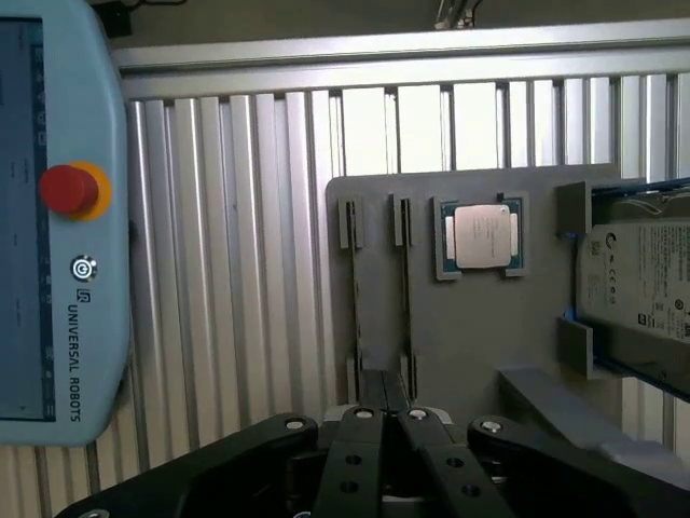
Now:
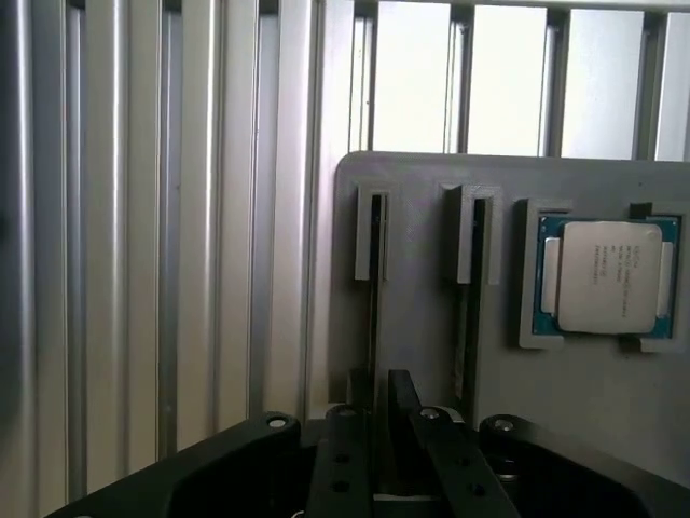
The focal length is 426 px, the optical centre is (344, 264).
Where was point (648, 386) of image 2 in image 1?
[517, 298]
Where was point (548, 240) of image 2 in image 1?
[447, 218]
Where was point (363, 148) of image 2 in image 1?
[341, 174]
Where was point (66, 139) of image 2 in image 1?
[167, 183]
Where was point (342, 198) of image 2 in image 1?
[330, 205]
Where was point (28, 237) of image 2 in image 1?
[150, 242]
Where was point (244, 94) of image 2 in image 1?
[269, 148]
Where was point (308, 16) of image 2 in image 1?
[303, 100]
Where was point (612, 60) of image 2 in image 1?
[481, 110]
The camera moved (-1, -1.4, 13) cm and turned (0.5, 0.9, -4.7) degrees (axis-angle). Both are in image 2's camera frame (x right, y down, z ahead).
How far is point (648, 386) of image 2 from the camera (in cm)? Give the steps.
Match in image 1: (517, 298)
Lens distortion: small
Without the rotation = (517, 298) rotated by (-0.5, -0.9, 4.7) degrees = (506, 315)
Parallax in x = 506 - 648 = -142 px
Pixels from centre = 506 - 344 = 162 px
Depth = (focal length × move right - pixels from centre × move ahead) / parallax = (426 × (-1) - 162 × 13) / (-142) = (-426 - 2106) / (-142) = -2532 / (-142) = 17.8 cm
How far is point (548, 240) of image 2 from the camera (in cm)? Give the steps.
Match in image 1: (447, 218)
Lens distortion: small
Without the rotation = (447, 218) rotated by (-0.5, -0.9, 4.7) degrees = (443, 230)
Parallax in x = 443 - 548 = -105 px
Pixels from centre = 443 - 344 = 99 px
Depth = (focal length × move right - pixels from centre × move ahead) / parallax = (426 × (-1) - 99 × 13) / (-105) = (-426 - 1287) / (-105) = -1713 / (-105) = 16.3 cm
